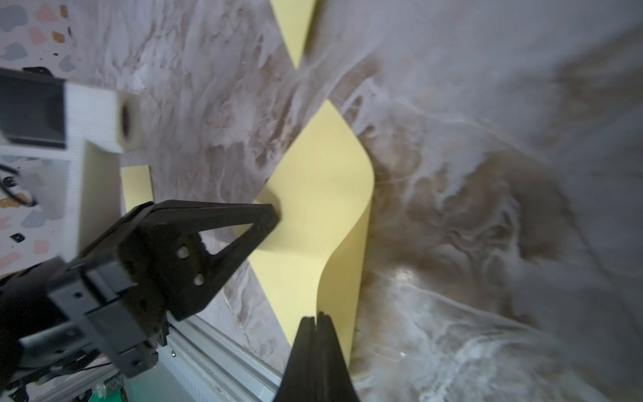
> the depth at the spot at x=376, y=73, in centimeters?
11.9 centimeters.
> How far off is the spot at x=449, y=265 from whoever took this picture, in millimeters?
110 millimeters.
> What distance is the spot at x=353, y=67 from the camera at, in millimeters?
126 millimeters.
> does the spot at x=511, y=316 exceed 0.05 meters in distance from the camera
Yes.
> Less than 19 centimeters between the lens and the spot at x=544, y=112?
Yes.
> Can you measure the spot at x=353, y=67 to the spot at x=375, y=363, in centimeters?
16.7 centimeters.
